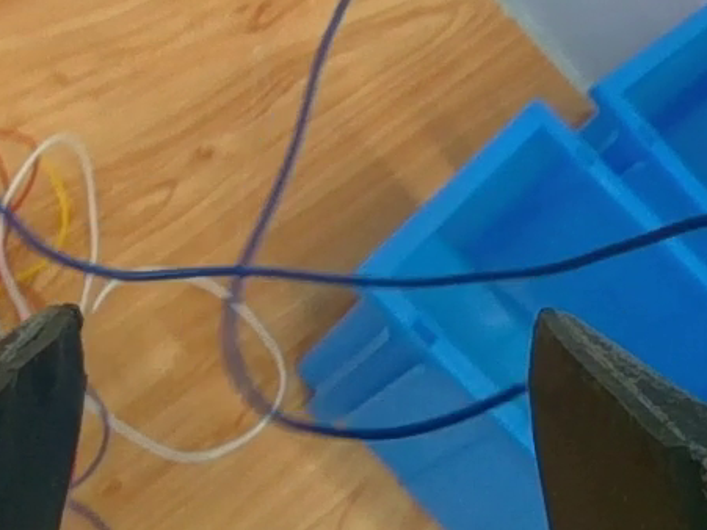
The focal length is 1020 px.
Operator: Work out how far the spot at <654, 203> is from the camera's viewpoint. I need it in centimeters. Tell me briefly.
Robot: Looks like 52.8 cm.
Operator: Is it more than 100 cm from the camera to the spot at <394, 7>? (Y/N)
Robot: N
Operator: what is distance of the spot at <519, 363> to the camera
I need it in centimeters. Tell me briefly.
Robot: Looks like 56.0 cm.
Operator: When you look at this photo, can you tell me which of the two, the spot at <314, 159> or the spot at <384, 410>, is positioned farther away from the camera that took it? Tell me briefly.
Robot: The spot at <314, 159>, by depth.
